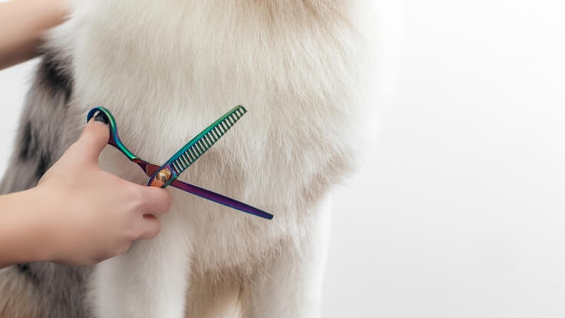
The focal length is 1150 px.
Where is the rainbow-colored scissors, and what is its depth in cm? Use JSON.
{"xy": [184, 159], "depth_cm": 92.5}
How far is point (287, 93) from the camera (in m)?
0.923
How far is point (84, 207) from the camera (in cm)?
91.6
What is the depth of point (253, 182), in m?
0.948
